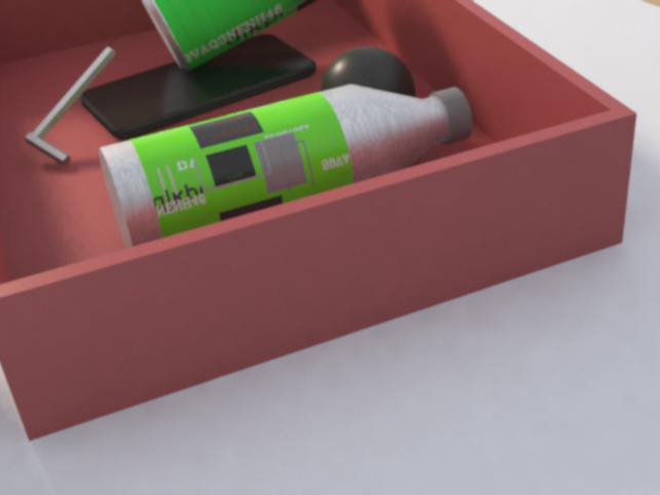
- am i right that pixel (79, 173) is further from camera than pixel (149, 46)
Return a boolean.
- False
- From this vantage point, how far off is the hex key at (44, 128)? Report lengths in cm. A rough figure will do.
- 61 centimetres
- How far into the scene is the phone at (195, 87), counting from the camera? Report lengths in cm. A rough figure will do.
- 66 centimetres
